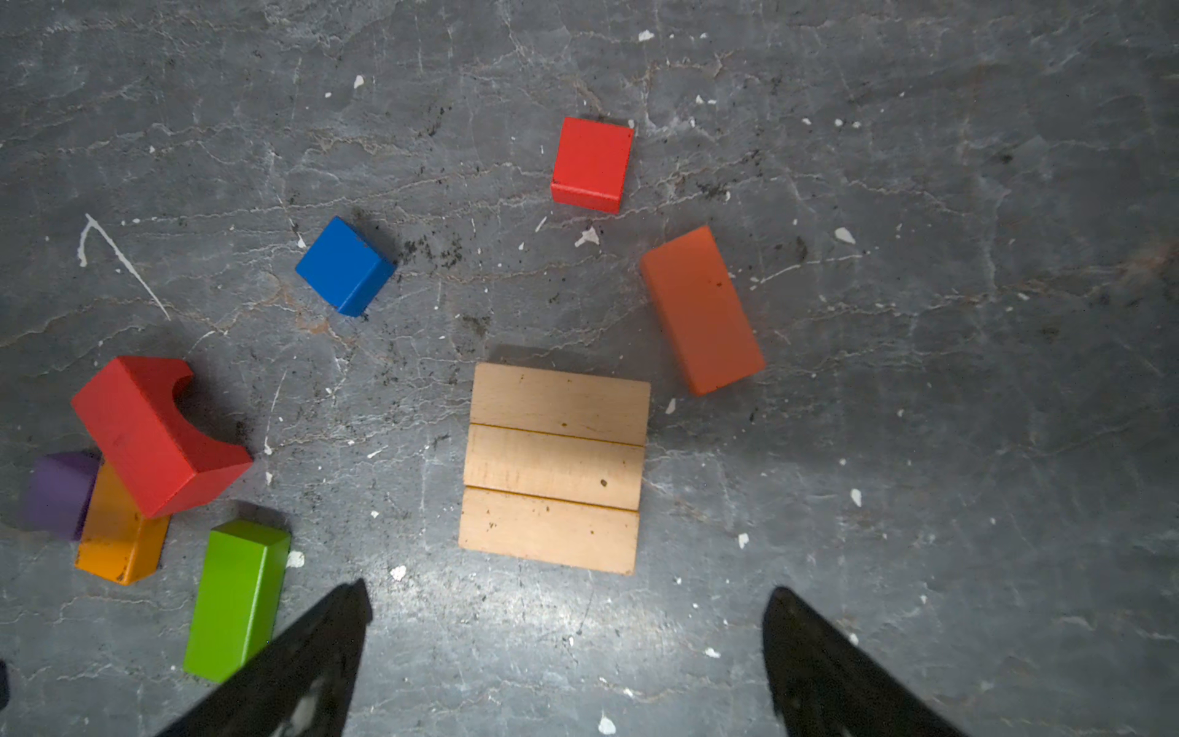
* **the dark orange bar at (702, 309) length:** 6 cm.
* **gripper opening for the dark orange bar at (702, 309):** 3 cm.
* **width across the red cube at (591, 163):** 3 cm.
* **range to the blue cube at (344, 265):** 18 cm.
